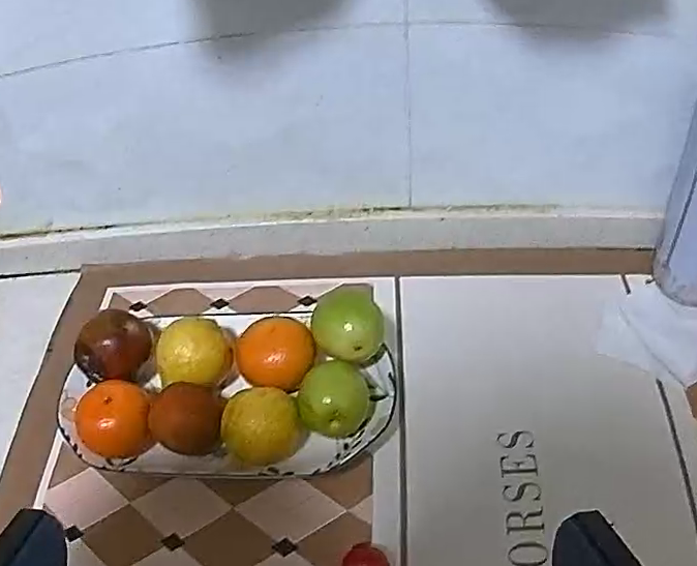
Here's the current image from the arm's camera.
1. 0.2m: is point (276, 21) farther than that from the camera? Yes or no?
Yes
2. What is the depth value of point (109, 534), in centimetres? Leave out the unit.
43.0
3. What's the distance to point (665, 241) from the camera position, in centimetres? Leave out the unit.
55.8
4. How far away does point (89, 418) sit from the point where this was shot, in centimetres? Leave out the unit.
44.4
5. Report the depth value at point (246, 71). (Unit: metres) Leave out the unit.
0.510
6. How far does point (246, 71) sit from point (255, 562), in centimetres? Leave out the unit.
38.4
